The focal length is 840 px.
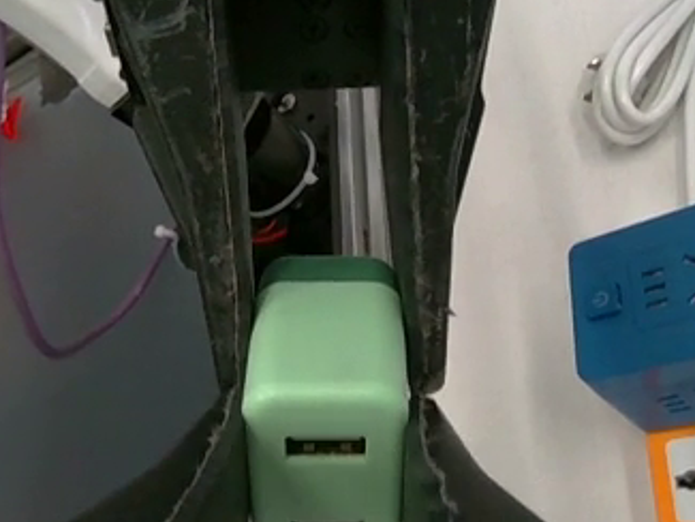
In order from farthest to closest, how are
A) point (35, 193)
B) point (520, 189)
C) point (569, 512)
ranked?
point (35, 193) → point (520, 189) → point (569, 512)

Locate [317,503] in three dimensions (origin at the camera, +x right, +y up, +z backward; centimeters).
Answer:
(-0.5, -3.9, -13.3)

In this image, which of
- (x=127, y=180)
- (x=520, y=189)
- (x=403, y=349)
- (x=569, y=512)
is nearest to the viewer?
(x=403, y=349)

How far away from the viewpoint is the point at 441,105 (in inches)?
5.52

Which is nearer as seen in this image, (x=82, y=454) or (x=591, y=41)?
(x=591, y=41)

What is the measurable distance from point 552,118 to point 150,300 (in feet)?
1.00

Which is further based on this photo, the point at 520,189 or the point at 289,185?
the point at 289,185

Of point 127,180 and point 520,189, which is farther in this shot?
point 127,180

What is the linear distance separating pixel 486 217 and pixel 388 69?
33.0 cm

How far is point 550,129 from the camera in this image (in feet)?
1.57

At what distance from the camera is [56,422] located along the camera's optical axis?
0.59m

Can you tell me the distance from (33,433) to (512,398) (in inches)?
14.65

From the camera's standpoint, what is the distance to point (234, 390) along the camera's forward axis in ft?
0.46

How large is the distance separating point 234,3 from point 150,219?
52.4 cm

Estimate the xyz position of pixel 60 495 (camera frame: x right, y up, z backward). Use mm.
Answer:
(-192, -157, -555)

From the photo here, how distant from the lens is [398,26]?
0.456 ft

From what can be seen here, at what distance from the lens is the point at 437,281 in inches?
5.73

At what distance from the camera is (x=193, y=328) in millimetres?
563

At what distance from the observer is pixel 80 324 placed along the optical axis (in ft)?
2.09

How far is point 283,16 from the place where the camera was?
147 mm

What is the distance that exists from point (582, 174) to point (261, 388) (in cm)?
35.7

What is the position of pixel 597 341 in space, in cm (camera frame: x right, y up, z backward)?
(8.9, -2.9, -29.6)

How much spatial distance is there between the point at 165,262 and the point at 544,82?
0.29 m
